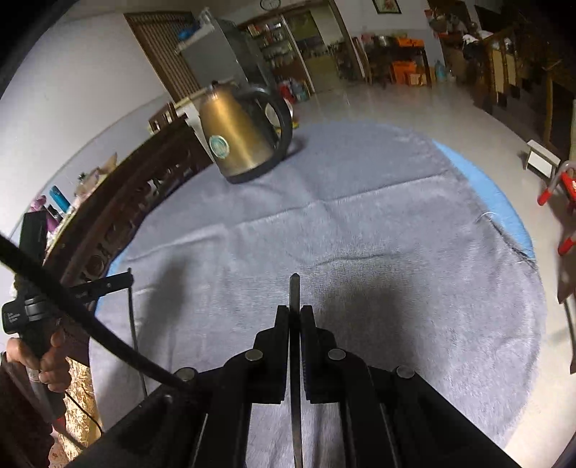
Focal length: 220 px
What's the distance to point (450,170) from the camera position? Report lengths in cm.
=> 26.4 centimeters
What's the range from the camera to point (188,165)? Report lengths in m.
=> 0.808 meters
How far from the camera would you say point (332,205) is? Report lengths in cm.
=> 30.8 centimeters
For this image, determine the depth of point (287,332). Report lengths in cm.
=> 9.7 centimeters
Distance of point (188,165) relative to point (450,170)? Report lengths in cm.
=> 90.9 centimeters
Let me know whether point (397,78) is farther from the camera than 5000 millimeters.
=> no
